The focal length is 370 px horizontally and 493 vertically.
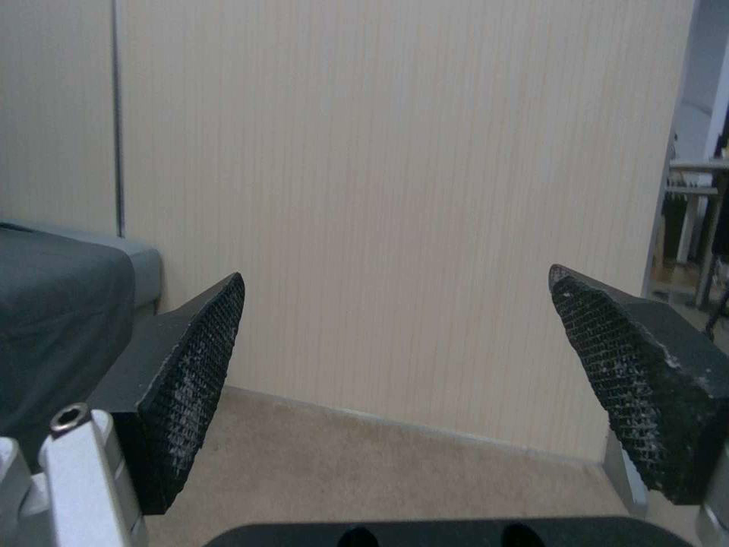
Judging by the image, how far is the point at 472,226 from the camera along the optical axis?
79.9cm

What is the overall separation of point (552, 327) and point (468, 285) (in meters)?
0.197

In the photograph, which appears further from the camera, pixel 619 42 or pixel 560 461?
pixel 560 461

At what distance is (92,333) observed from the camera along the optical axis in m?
0.745

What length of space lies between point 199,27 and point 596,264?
3.074 feet

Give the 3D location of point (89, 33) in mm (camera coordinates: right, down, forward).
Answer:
(-648, -429, 864)

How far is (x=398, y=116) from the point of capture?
77.7cm

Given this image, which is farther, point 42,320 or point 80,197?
point 80,197

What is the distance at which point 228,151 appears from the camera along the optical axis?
864mm

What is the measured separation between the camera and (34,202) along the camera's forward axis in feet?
3.226

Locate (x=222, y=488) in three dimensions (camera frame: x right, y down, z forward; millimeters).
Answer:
(-266, 294, 684)

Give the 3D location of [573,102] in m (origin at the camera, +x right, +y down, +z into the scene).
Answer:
(0.397, -0.248, 0.704)

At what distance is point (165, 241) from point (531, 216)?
2.863 ft

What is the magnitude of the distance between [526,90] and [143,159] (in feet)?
2.886

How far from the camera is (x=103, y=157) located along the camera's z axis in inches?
36.39

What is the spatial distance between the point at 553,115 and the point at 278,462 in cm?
75.5

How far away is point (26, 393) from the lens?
62.1 centimetres

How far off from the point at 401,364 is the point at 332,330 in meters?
0.177

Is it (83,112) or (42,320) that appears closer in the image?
(42,320)

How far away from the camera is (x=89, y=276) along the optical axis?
732 millimetres

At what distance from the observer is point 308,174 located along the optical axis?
0.840m
